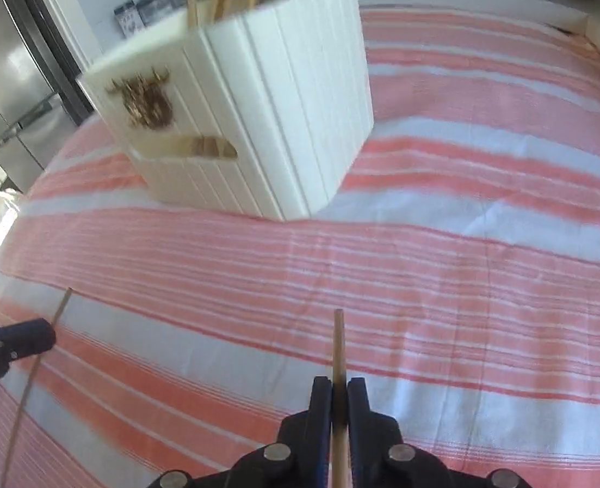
In the real scene, the point at x=375, y=217 and the point at x=94, y=340 are separated by twenty centimetres, point to point.
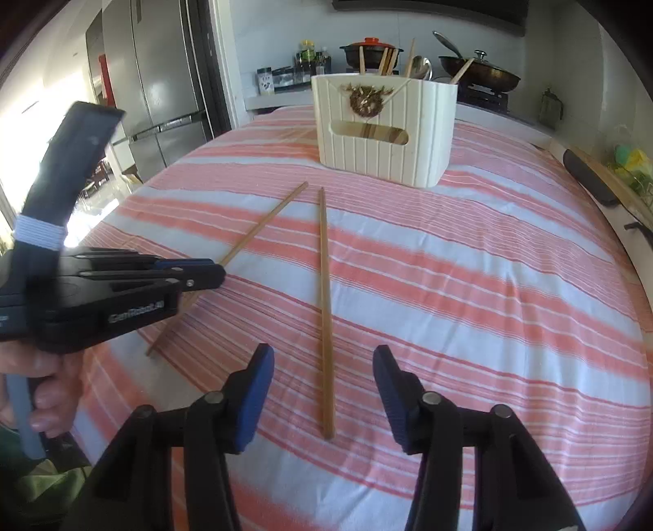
In the real scene, the point at x=434, y=186 and the point at x=282, y=114 are separated by fifty-five centimetres, point to point.
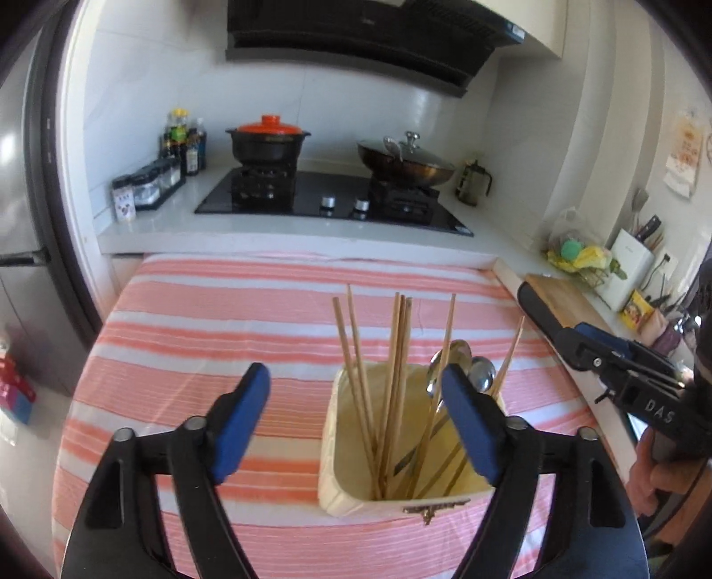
In the real scene, the point at x=228, y=454 and the point at x=178, y=289 are separated by forty-six centimetres, point to point.
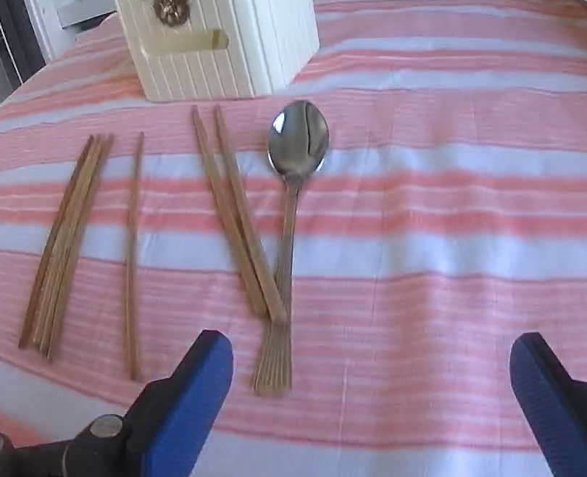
In the real scene, the point at x=26, y=65 and the point at x=27, y=119 are separated by fifty-nine centimetres, point to point.
